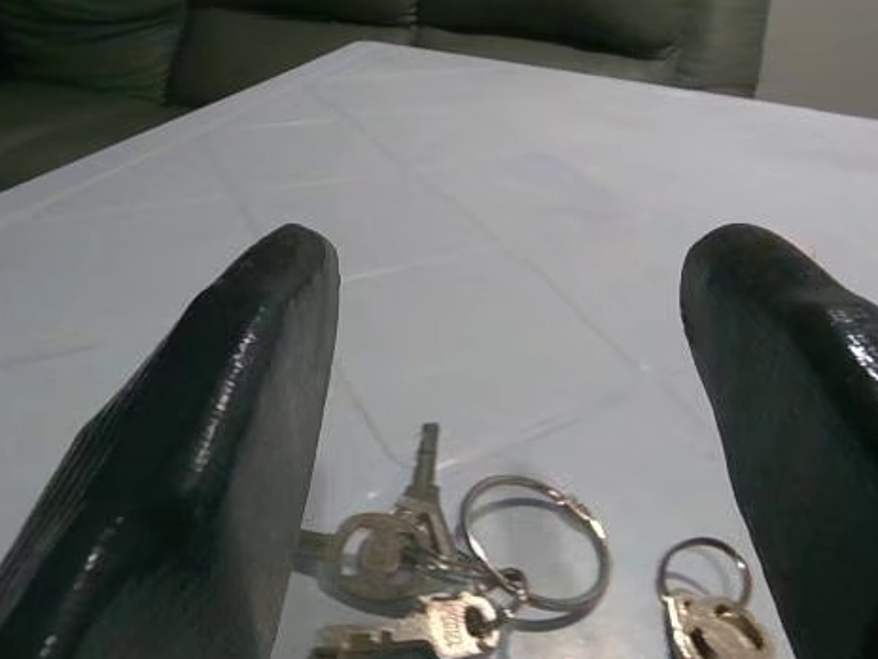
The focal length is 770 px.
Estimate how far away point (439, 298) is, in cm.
32.4
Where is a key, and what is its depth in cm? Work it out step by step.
Position in the image: (458, 631)
Edge pixels: (317, 643), (496, 623)
Apparent span = sqrt((496 - 317)^2 + (643 - 623)^2) = 180 px
Physical span ≈ 4.1 cm
Distance = focal length * physical span / apparent span = 770 * 4.1 / 180 = 17.5 cm
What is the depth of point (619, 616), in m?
0.19
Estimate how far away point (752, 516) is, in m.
0.08
